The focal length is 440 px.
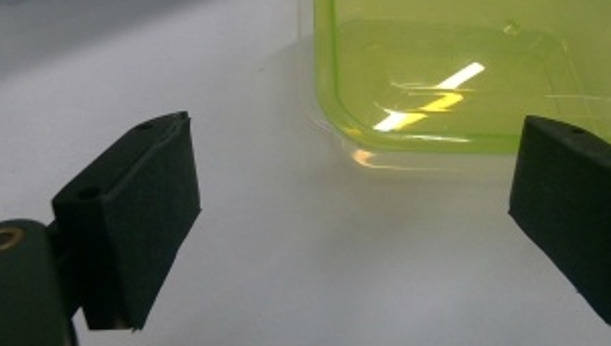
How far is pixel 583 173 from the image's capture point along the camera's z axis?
0.08 meters

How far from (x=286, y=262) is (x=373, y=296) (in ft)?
0.11

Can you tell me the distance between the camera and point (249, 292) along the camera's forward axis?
0.524 feet

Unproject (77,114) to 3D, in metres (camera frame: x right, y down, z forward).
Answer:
(-0.094, -0.024, 0.183)

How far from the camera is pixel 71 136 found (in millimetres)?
179

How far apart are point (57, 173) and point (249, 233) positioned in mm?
78

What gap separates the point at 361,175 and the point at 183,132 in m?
0.10

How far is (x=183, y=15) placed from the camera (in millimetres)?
209

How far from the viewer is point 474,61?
20.3cm

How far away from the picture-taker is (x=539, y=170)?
3.72 inches

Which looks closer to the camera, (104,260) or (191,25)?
(104,260)

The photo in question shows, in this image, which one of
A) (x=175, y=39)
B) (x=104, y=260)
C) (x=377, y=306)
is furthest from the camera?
(x=175, y=39)

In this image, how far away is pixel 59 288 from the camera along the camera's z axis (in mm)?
63

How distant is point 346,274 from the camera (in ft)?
0.54

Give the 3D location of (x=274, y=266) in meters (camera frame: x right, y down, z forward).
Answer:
(-0.011, 0.034, 0.164)

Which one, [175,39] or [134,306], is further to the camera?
[175,39]

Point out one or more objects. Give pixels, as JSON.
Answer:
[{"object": "shallow yellow-green plastic container", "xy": [504, 39]}]

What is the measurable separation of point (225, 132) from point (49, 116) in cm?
7.2
